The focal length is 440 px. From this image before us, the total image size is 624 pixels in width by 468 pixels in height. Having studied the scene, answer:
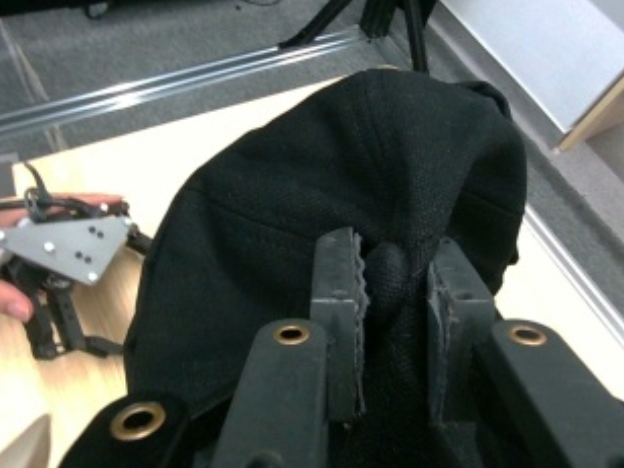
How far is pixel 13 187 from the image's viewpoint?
0.478 m

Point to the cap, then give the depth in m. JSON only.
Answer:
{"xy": [361, 167], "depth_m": 0.117}

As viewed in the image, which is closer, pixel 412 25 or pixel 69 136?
pixel 69 136

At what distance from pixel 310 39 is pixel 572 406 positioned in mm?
1621

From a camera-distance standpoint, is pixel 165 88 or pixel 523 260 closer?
pixel 523 260

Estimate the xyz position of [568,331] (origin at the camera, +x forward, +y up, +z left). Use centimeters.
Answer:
(48.4, -11.2, -29.5)

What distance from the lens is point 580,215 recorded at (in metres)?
1.343

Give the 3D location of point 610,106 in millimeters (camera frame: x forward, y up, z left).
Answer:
(1310, 401, -937)

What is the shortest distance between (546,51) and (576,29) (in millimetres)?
119

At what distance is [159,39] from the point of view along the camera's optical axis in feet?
4.793

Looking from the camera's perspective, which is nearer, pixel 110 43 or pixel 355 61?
pixel 110 43

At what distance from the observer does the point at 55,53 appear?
136.8 cm

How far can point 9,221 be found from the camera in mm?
345

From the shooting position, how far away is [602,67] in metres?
1.227

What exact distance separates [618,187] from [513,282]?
1.243m

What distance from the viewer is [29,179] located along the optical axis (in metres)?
0.489

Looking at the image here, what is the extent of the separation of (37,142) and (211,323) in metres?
1.325

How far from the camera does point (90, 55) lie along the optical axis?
1386 mm
